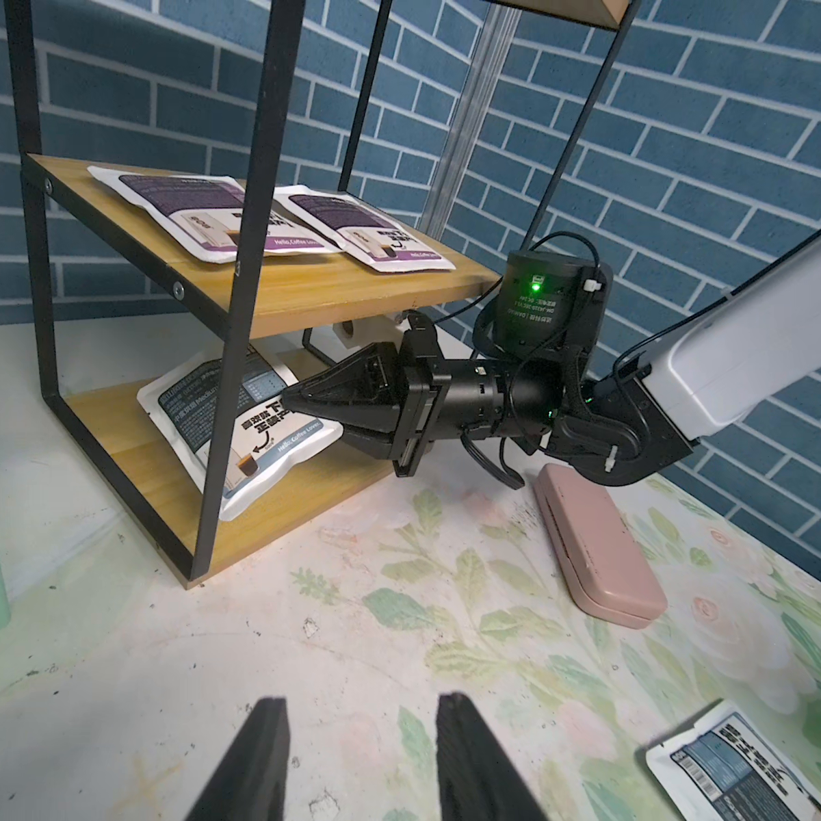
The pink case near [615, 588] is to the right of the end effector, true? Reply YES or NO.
YES

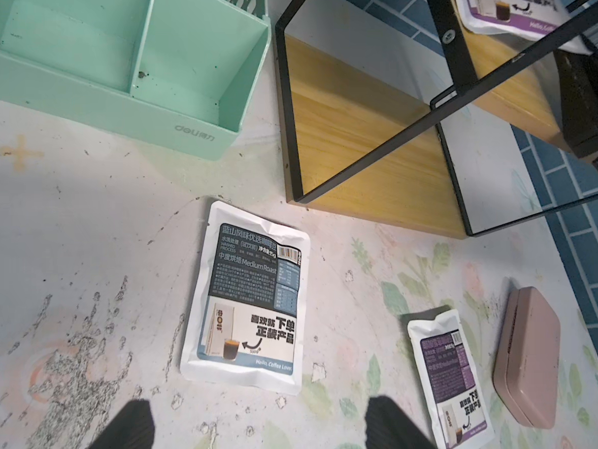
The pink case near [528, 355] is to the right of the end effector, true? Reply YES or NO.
YES

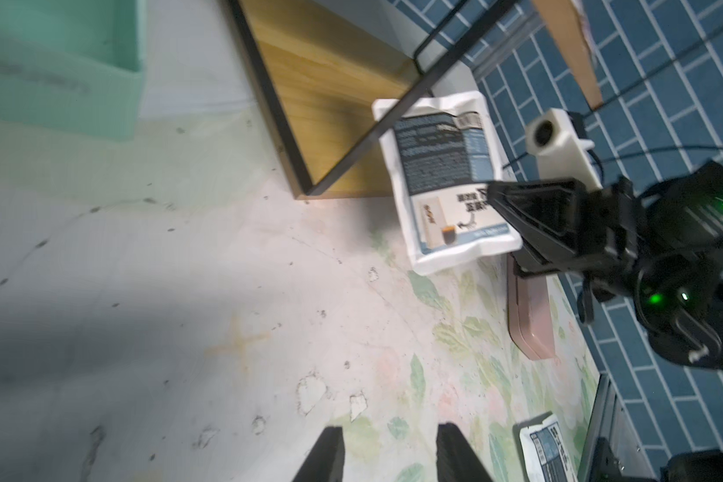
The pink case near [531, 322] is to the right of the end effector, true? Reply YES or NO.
YES

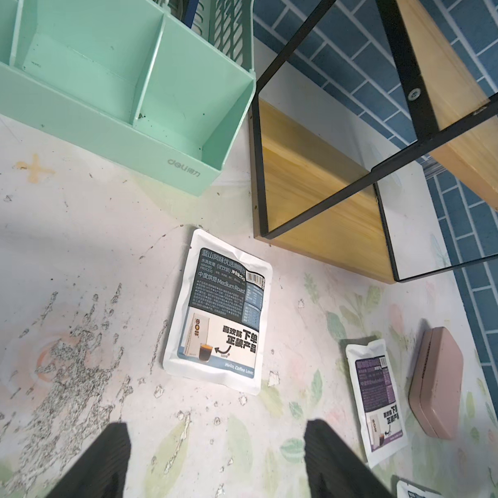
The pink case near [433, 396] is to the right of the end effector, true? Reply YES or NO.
YES

